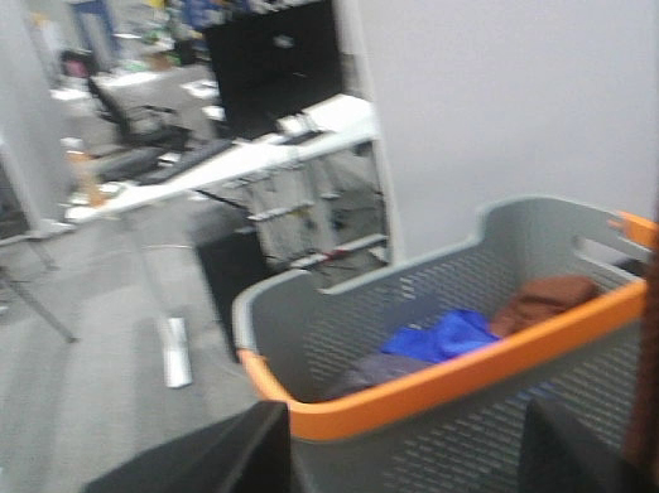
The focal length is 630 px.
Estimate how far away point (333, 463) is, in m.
0.456
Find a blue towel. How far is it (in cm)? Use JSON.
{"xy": [458, 333], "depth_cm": 69.6}
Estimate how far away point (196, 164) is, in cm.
237.4
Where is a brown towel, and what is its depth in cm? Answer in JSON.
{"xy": [546, 296], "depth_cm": 69.3}
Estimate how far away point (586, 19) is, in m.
0.823
